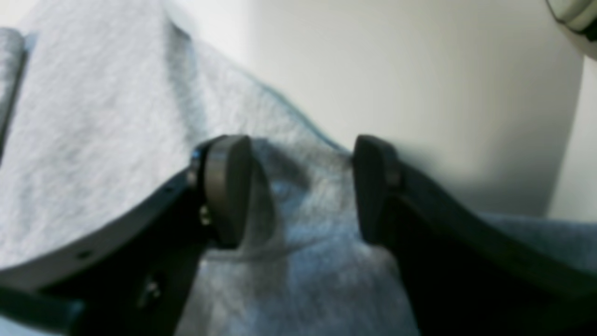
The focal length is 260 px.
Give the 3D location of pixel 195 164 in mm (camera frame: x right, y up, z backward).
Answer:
(-33, 1, -82)

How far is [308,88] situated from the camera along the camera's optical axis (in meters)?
0.122

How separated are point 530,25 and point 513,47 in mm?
17

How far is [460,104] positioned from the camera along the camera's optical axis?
119 millimetres

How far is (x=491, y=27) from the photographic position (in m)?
0.128

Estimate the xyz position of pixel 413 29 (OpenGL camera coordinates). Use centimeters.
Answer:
(5.6, 6.9, -12.6)

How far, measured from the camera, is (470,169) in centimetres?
11.4

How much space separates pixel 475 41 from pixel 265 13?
0.347ft

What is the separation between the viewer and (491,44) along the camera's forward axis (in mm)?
126

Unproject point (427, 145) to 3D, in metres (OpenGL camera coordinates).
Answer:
(0.059, 0.010, -0.116)

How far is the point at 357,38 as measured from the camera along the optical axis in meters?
0.125

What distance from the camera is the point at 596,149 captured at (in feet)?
0.382

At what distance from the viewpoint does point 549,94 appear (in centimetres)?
12.1

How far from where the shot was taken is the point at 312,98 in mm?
121

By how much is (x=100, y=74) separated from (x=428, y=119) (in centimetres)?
16.8

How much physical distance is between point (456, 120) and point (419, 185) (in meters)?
0.061

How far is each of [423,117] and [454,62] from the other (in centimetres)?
3.4

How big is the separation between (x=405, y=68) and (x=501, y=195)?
2.82 inches
